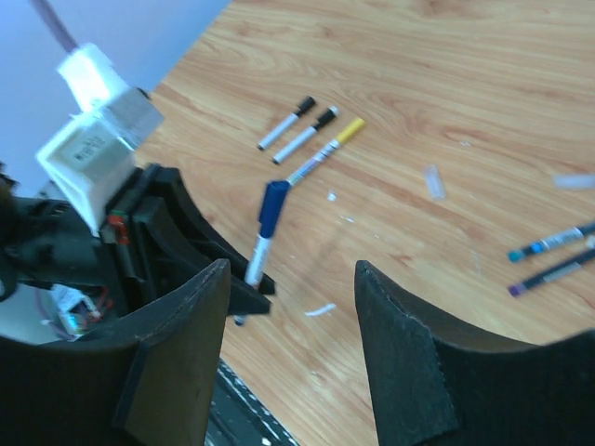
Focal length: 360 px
Please tell me whether the point at (339,94) or the point at (182,418) is farther from the camera. The point at (339,94)
How far into the scene is the point at (100,291), counting from the camera in mm? 514 mm
Could you check which is nearer to the camera, the point at (19,269) or the point at (445,433)? The point at (445,433)
camera to the point at (290,39) distance pls
[mm] 605 mm
what depth is the point at (575,146) at
[mm] 351 mm
how far away is the point at (290,39) from the point at (575,146)
[mm] 445 mm
